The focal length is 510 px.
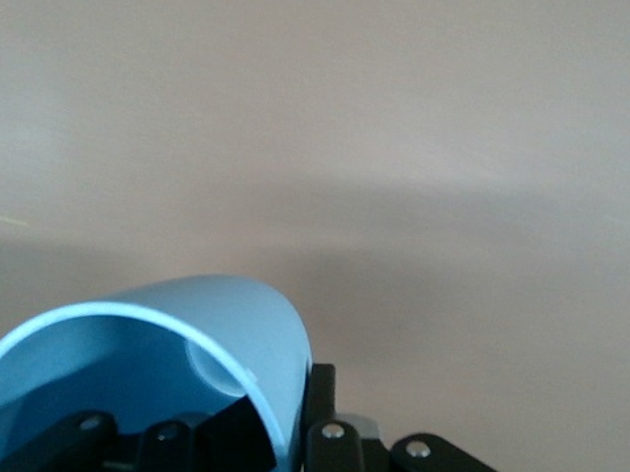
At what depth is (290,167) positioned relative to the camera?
32.9cm

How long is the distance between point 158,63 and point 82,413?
24.0cm

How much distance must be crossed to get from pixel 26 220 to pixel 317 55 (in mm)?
200

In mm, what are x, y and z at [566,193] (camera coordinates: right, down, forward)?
(192, -32, 381)

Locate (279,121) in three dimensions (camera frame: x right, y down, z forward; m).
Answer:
(-0.022, -0.073, 0.323)

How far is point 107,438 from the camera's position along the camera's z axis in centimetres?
10.9

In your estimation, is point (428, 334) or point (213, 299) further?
point (428, 334)

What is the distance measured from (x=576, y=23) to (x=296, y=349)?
0.34 meters

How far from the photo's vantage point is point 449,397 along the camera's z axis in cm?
37.8

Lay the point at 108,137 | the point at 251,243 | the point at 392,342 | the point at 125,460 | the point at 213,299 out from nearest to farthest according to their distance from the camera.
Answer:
the point at 125,460
the point at 213,299
the point at 108,137
the point at 251,243
the point at 392,342

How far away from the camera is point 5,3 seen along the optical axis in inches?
11.03

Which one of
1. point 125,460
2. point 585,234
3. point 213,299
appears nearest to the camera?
point 125,460

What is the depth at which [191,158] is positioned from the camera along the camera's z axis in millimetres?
314

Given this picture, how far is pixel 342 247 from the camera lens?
0.34m

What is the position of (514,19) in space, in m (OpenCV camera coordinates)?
(0.143, -0.155, 0.353)

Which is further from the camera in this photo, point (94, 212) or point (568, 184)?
point (568, 184)

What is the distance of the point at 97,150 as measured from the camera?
0.987 ft

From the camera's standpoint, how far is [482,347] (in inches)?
14.94

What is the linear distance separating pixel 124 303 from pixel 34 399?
1.61 inches

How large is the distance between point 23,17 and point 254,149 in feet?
0.48

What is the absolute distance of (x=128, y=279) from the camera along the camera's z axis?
1.030 feet

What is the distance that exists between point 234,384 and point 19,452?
12.3cm

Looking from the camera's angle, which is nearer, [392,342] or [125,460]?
[125,460]
